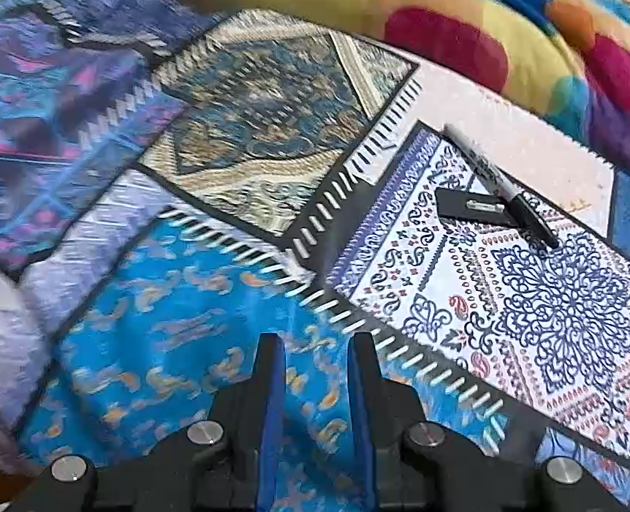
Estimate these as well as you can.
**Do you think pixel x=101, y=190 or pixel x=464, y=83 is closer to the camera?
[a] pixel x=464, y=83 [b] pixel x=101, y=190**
b

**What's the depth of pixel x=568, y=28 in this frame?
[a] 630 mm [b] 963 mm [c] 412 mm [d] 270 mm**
c

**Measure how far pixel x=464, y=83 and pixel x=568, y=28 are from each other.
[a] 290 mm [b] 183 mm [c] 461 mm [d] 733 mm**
b

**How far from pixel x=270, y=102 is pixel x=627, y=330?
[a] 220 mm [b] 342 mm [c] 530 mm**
b

